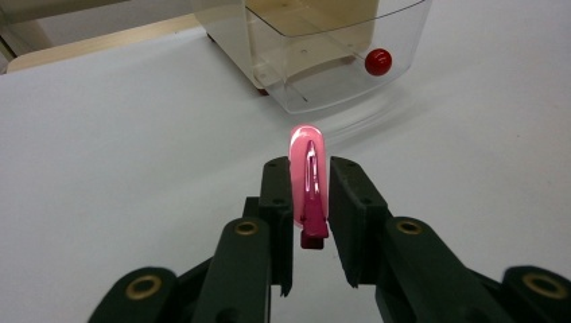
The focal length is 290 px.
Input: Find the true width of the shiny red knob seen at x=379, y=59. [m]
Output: 0.016 metres
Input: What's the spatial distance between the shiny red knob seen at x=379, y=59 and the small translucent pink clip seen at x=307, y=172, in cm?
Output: 11.9 centimetres
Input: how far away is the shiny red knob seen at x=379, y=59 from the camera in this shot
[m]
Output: 0.189 metres
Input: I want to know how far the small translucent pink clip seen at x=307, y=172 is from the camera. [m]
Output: 0.109 metres
